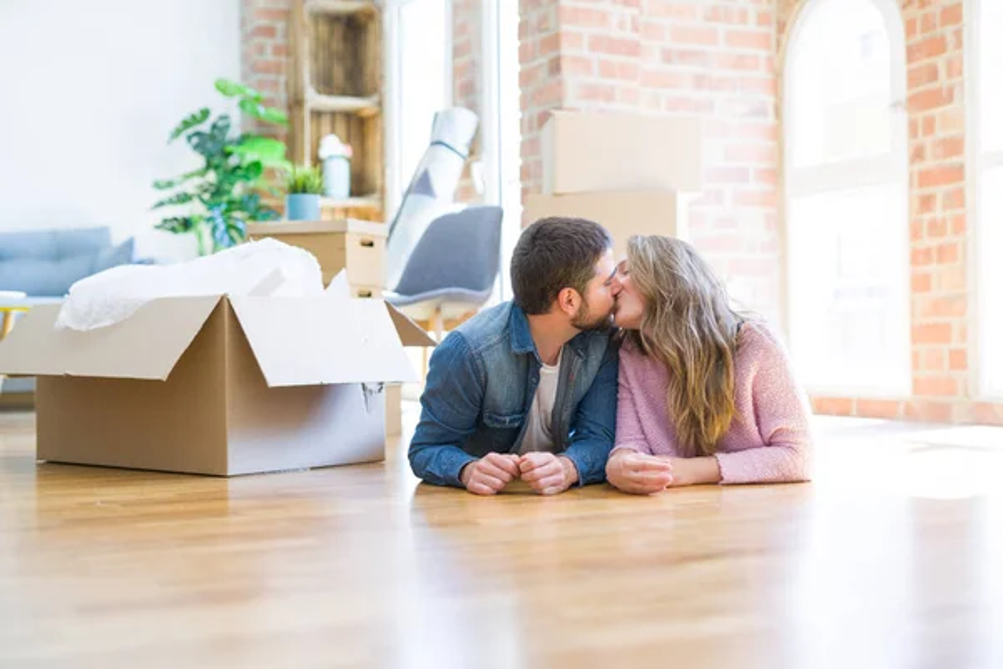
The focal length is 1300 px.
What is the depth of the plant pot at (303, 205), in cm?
550.4
